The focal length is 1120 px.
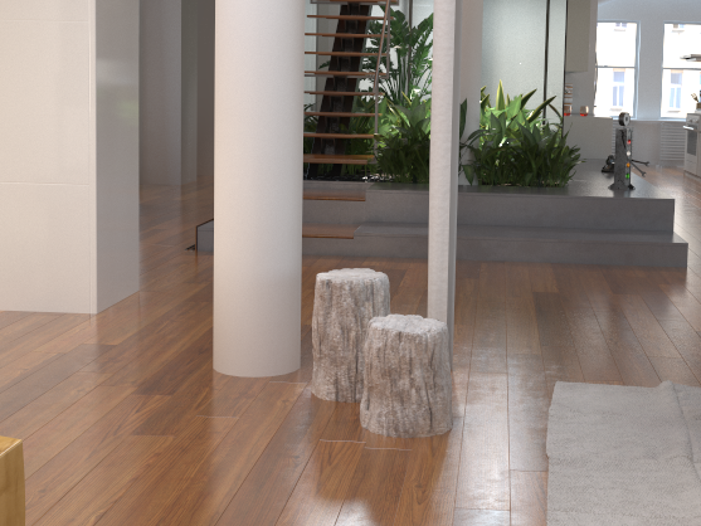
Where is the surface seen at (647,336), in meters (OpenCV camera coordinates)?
(1.31, 0.33, 4.87)

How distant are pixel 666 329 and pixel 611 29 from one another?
40.1ft

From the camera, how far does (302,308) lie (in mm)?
5413

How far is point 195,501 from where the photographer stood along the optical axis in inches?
116

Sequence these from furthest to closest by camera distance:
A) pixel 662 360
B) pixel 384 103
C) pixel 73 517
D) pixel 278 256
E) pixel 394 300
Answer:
pixel 384 103 > pixel 394 300 > pixel 662 360 > pixel 278 256 > pixel 73 517

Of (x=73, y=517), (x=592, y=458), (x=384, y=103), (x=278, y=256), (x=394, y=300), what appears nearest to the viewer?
(x=73, y=517)

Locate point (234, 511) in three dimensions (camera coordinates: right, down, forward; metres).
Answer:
(-0.29, 0.62, 2.88)

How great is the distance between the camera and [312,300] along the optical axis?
5.63 meters

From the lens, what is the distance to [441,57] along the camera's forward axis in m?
4.06

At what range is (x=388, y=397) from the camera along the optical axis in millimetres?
3472

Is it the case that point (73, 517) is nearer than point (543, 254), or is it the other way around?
point (73, 517)

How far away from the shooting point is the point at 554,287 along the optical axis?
19.9 feet

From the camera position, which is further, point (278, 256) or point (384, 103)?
point (384, 103)

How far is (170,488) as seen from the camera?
3036mm

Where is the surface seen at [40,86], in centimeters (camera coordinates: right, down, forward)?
(-139, -80, 513)

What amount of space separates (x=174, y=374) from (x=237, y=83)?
3.58 ft

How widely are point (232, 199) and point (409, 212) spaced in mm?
3605

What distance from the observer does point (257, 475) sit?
3138mm

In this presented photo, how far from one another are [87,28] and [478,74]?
3.72 meters

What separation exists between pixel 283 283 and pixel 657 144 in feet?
43.8

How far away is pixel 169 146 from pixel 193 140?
19.1 inches

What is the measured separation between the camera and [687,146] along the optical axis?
14248 mm

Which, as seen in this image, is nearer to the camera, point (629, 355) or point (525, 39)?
point (629, 355)
